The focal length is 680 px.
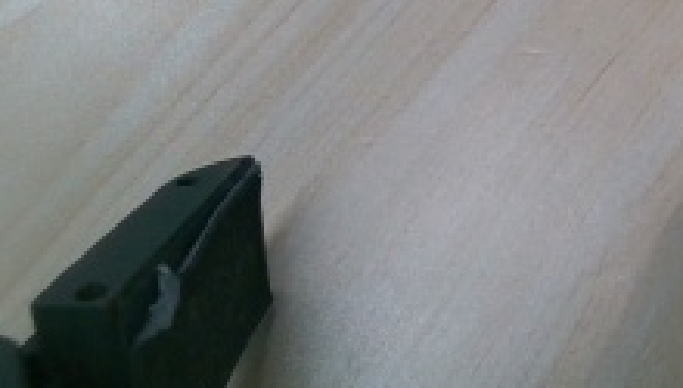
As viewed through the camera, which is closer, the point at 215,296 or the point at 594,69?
the point at 215,296

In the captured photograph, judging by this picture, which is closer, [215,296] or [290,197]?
[215,296]

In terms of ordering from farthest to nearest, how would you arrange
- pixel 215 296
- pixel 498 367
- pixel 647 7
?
pixel 647 7 > pixel 498 367 > pixel 215 296

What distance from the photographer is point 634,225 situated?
0.11 metres

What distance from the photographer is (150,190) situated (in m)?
0.12

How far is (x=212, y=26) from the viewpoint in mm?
138

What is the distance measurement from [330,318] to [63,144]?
0.195 ft

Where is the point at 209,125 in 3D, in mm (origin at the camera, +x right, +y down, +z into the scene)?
(-23, -13, 129)

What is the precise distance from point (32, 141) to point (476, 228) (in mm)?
82

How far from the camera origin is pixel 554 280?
108 millimetres

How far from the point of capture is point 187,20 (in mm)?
140

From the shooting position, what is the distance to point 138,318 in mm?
68

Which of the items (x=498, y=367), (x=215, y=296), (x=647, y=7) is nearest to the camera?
(x=215, y=296)

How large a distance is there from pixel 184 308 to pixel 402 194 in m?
0.05

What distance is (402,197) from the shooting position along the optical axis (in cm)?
11.8

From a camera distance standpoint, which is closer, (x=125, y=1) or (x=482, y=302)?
(x=482, y=302)

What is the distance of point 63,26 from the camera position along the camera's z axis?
0.14 m

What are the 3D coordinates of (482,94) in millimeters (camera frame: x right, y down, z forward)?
(27, -19, 123)

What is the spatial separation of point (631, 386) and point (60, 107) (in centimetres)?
11.2

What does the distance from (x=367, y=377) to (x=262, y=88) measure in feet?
0.19

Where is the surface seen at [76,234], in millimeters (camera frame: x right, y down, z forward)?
(-44, 7, 123)

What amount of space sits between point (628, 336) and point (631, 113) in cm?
4.1

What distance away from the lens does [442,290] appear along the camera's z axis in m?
0.11
